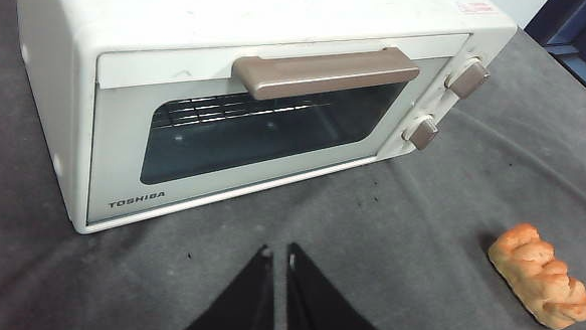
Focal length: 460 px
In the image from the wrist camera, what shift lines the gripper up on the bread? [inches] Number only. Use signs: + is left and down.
(-10, 8)

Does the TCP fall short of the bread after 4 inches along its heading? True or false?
True

